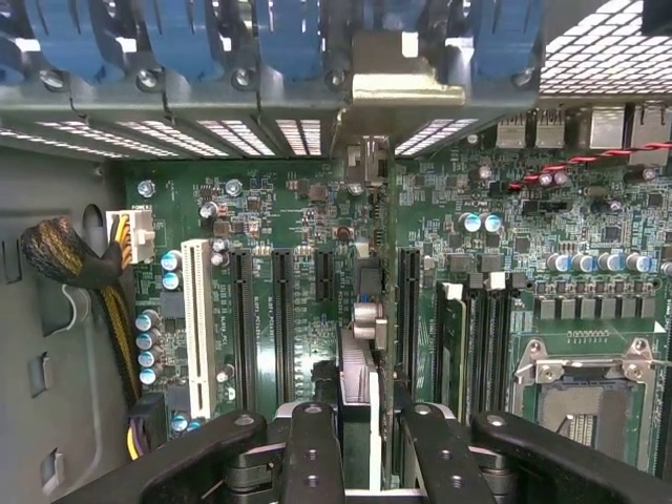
Operator: Let me know the depth of the gpu at (360, 394). In millimeters, please.
Robot: 121
Operator: What's the distance to the green motherboard at (305, 221) from the camera position, in millimeters?
Robot: 201
Operator: How long would a straight line from the spot at pixel (399, 249) to the green motherboard at (305, 221) be, in millimeters?
Robot: 48
Operator: what is distance of the spot at pixel (226, 474) to the camera
In millimeters, please.
Robot: 94
